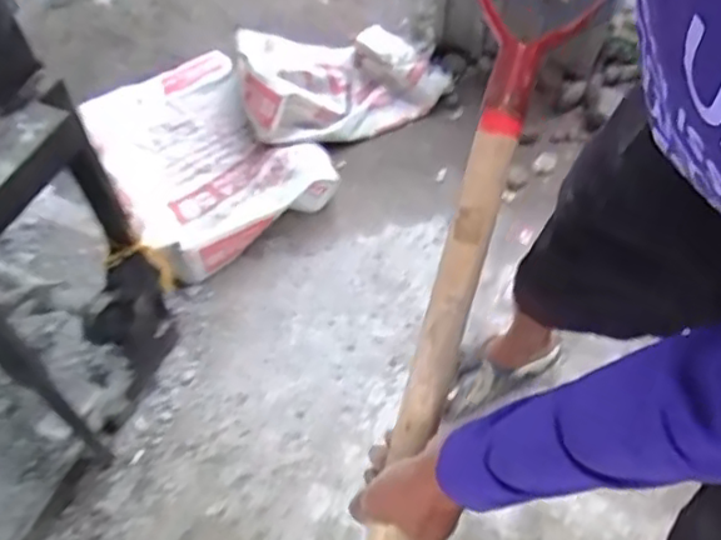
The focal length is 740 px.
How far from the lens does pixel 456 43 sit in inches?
71.74

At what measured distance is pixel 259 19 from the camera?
6.985 ft

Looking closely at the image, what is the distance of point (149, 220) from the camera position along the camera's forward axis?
1616 millimetres

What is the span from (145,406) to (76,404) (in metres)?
0.127

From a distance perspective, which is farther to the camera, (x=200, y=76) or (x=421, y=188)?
(x=200, y=76)

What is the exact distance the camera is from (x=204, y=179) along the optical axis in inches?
67.51

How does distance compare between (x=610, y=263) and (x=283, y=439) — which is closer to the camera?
(x=610, y=263)

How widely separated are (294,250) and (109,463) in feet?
1.858

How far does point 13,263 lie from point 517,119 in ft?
4.249

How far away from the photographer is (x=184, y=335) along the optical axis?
1.456m

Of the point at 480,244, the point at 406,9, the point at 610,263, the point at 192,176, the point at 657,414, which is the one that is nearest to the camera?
the point at 657,414

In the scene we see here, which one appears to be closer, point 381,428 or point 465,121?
point 381,428

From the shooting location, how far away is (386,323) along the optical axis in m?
1.456

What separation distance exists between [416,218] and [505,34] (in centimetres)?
101.2

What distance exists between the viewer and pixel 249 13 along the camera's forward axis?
2.138m

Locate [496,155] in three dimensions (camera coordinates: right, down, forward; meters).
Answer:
(0.109, -0.092, 0.593)

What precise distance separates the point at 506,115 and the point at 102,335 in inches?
34.74

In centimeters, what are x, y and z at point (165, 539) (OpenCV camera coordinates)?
(-32.9, 45.6, 124.5)

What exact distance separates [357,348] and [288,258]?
0.914 feet

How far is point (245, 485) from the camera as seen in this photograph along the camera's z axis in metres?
1.288

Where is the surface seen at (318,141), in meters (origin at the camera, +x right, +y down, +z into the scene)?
(-0.097, -0.298, 1.712)

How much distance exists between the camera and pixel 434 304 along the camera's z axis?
594mm

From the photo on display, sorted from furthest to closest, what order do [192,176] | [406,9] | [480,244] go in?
[406,9]
[192,176]
[480,244]
